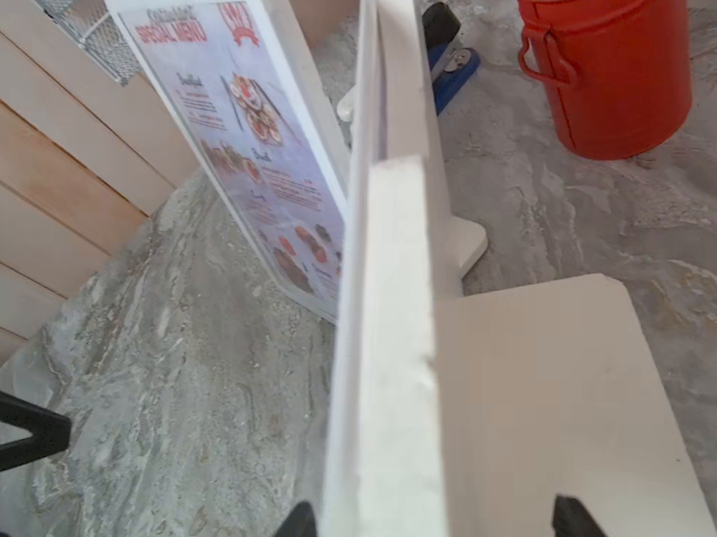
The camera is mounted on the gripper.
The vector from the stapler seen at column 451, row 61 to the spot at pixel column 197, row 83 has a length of 25.3 cm.
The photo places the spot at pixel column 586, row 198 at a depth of 29.9 cm.
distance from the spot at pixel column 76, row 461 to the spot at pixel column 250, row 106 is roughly 36.8 cm
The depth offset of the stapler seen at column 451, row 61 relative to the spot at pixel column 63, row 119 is -18.9 cm.
